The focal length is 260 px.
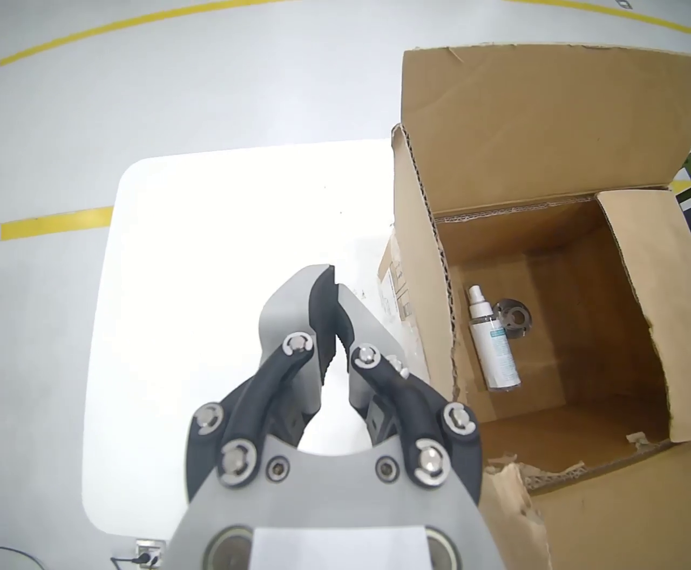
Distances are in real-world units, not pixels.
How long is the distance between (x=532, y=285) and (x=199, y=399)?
0.509 metres

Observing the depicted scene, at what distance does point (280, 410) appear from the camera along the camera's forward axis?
3.16 inches

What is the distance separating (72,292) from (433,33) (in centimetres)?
225.8

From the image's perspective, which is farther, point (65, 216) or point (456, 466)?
point (65, 216)

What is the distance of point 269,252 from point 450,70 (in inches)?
12.34

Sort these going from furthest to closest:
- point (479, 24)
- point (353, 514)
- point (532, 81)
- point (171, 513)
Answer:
point (479, 24)
point (171, 513)
point (532, 81)
point (353, 514)

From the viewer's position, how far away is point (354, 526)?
0.164ft

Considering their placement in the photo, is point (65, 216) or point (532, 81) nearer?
point (532, 81)

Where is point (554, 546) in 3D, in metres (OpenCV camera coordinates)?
(0.152, 0.179, 0.154)

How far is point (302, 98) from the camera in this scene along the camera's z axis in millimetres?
1243

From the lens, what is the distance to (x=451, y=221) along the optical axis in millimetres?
242

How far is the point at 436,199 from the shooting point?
8.95 inches

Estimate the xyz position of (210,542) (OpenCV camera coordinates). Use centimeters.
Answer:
(-2.5, 5.1, 4.7)

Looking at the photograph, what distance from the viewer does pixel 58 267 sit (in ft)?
3.464

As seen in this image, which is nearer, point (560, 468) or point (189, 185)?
point (560, 468)

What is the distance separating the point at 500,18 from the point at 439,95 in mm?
2179

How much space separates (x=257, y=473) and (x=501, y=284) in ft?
1.362

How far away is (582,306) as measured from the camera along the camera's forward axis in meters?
0.358

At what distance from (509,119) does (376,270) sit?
24.1 centimetres

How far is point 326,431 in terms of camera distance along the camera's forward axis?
34.0cm

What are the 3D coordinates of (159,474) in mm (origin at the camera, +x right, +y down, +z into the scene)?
(-240, 253, 330)

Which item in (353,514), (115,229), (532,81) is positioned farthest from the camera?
(115,229)

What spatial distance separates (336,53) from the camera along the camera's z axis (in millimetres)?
1320
